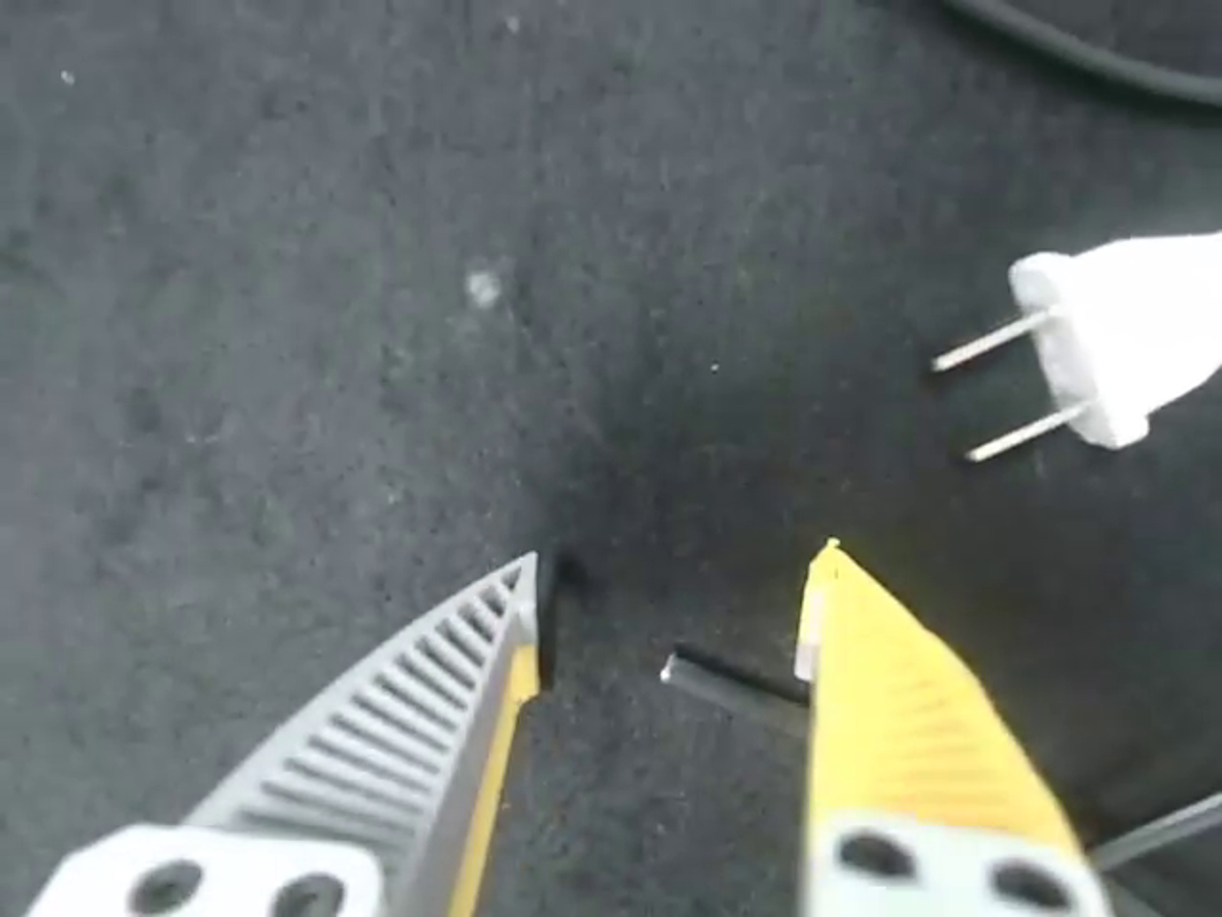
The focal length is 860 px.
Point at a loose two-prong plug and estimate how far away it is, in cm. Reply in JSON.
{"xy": [1117, 352], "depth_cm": 10.0}
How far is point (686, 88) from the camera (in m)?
0.105
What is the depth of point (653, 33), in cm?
10.3
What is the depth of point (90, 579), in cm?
12.8
